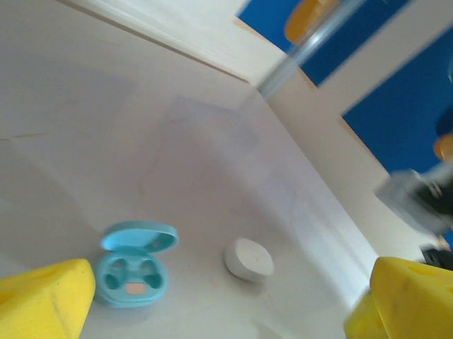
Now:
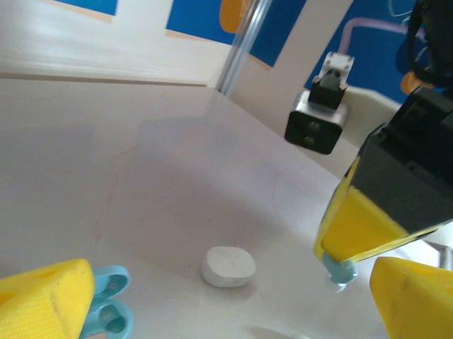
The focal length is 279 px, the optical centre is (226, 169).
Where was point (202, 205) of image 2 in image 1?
[232, 195]
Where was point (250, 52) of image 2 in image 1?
[301, 66]
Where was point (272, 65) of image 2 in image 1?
[317, 85]
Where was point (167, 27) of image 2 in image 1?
[239, 16]
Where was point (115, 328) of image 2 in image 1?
[152, 284]
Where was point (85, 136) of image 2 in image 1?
[141, 93]
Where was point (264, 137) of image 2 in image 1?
[290, 150]
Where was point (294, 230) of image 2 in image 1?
[303, 246]
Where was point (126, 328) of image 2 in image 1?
[161, 287]
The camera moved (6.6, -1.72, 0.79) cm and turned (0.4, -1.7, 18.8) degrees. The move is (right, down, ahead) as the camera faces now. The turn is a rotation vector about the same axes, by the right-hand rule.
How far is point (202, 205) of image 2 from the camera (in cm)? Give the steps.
In image 1: (232, 195)
Lens distortion: small
Corrected for the turn = (232, 195) rotated by (-0.4, 1.7, -18.8) degrees = (249, 192)
Shift in x = 249 − 202 = 47 px
Pixels from centre = 249 − 226 = 23 px
Depth = (focal length × move right − pixels from centre × move ahead) ÷ shift = (279 × 6.6 − 23 × 0.79) ÷ 47 = (1841.4 − 18.17) ÷ 47 = 1823.23 ÷ 47 = 38.8 cm
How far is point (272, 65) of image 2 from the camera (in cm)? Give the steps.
In image 1: (317, 85)
Lens distortion: small
Corrected for the turn = (317, 85) rotated by (-0.4, 1.7, -18.8) degrees = (294, 60)
Shift in x = 294 − 272 = 22 px
Pixels from centre = 294 − 226 = 68 px
Depth = (focal length × move right − pixels from centre × move ahead) ÷ shift = (279 × 6.6 − 68 × 0.79) ÷ 22 = (1841.4 − 53.72) ÷ 22 = 1787.68 ÷ 22 = 81.3 cm
